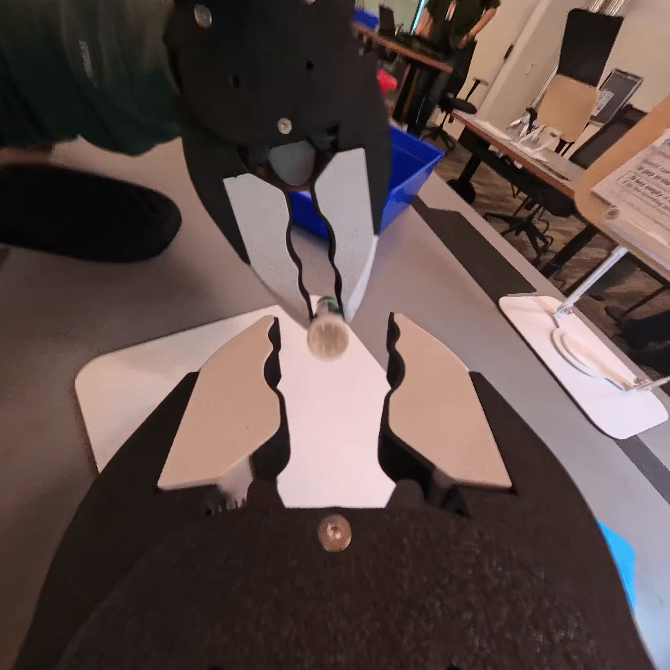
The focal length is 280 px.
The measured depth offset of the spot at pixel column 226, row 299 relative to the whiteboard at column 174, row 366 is 6.0 cm.
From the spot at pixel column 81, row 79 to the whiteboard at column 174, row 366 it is 20.8 cm.
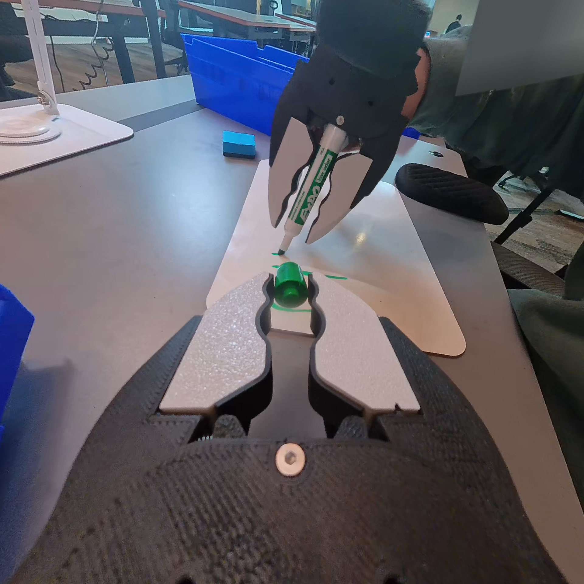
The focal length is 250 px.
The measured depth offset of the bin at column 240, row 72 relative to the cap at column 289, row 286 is 30.3 cm.
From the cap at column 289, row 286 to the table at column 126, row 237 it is 19.9 cm.
